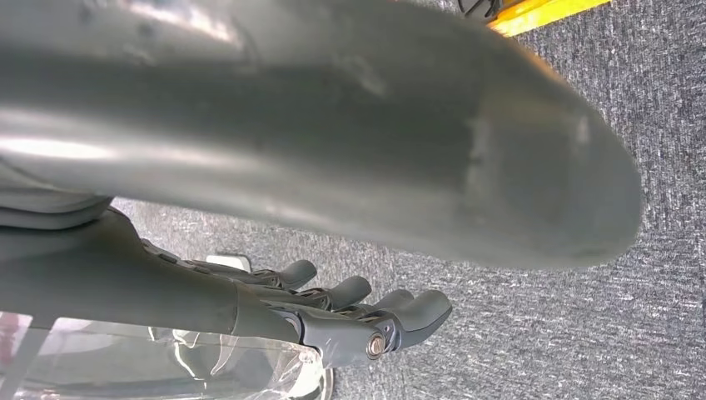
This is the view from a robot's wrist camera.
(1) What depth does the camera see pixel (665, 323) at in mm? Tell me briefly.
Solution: Pixel (665, 323) sits 499 mm from the camera.
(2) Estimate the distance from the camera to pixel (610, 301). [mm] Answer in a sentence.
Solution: As far as I can tell, pixel (610, 301) is 539 mm from the camera.
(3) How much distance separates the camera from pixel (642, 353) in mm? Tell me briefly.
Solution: The camera sees pixel (642, 353) at a depth of 524 mm.
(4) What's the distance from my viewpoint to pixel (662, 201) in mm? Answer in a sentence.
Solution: The estimated depth of pixel (662, 201) from the camera is 476 mm.
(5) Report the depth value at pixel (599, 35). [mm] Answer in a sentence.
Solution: In this image, the depth of pixel (599, 35) is roughly 488 mm.
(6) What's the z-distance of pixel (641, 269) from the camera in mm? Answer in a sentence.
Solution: From the viewpoint of this photo, pixel (641, 269) is 506 mm away.
